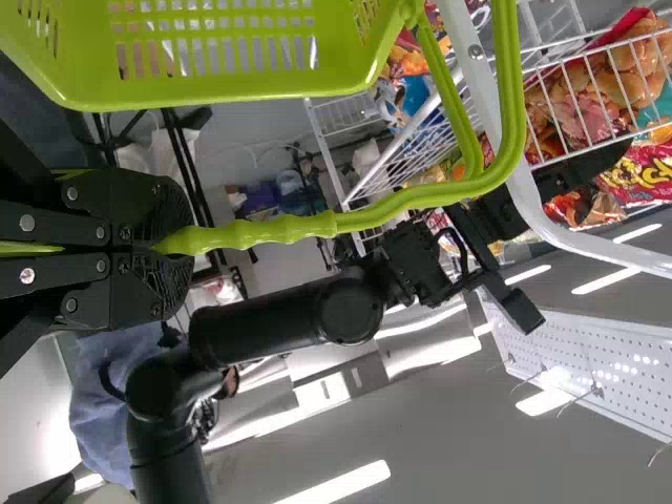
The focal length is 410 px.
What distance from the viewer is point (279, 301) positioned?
43.8cm

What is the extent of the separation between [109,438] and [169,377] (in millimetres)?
1170

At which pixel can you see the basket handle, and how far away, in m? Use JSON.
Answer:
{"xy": [420, 197], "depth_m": 0.187}

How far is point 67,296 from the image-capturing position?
0.134 m

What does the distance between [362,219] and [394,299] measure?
0.274 m

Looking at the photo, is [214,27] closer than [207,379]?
Yes

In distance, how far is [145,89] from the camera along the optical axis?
307mm

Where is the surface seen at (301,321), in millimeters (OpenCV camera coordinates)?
(-34, 76, 423)

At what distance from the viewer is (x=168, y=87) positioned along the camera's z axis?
31.1 cm

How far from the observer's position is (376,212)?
0.185m

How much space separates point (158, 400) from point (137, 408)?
0.026 m

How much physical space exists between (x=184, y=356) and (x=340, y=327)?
0.188 m

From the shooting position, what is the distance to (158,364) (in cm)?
45.9

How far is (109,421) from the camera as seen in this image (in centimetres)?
135.6

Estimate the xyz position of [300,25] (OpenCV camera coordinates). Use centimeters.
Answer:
(-2.8, -18.0, 33.1)

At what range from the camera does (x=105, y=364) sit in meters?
1.391
